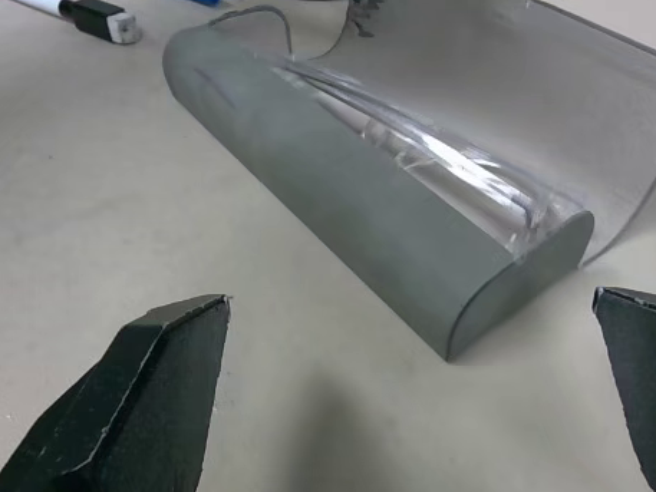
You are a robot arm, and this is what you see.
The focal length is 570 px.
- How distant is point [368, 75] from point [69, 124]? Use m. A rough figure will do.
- 0.11 m
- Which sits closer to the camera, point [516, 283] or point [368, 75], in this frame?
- Point [516, 283]
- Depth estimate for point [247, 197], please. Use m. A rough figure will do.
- 0.18 m
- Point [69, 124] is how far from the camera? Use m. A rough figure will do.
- 0.20 m
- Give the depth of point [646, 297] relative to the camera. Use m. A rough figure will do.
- 0.09 m
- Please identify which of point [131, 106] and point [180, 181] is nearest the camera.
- Point [180, 181]
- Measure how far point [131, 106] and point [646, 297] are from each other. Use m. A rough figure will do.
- 0.18 m
